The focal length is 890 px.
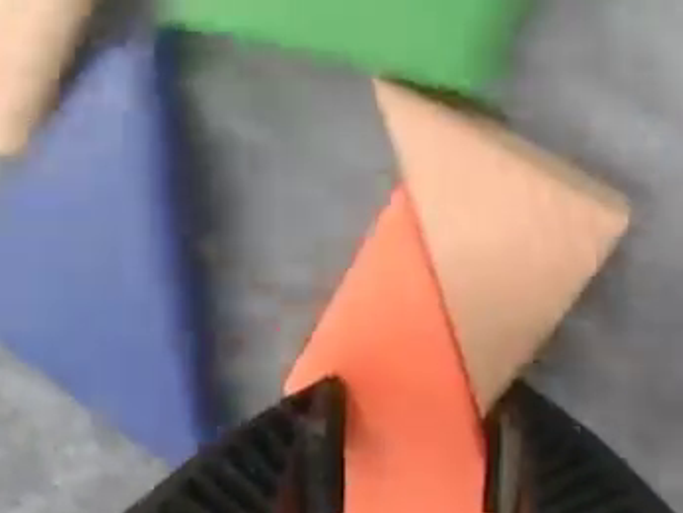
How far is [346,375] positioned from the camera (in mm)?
114

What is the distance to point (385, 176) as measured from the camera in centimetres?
10.6

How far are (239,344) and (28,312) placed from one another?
2.6 centimetres

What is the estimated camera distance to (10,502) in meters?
0.138

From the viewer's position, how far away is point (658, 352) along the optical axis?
0.112 m

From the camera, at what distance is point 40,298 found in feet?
0.359

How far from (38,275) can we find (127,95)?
0.026 m

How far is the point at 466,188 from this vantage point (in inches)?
3.82

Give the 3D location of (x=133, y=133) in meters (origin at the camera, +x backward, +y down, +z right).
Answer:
(-0.098, -0.013, -0.022)

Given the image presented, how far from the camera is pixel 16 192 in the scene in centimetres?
10.3

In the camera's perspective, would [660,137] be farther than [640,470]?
No

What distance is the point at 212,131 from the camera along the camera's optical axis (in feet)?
0.350

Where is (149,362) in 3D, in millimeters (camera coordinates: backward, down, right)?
(-112, 13, -24)

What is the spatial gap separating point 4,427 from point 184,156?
0.170 ft

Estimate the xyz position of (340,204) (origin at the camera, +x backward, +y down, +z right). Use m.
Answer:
(-0.109, -0.006, 0.000)

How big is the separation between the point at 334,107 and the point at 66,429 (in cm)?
6.3

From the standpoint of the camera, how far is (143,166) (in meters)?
0.100

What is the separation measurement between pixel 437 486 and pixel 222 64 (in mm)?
59

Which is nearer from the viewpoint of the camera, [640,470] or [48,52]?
[48,52]
